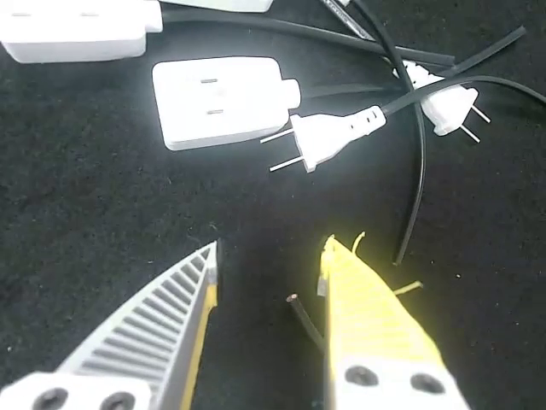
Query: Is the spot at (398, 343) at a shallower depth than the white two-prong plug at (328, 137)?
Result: yep
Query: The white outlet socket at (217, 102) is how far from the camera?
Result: That's 14.7 centimetres.
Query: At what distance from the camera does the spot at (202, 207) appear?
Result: Around 16.3 centimetres.
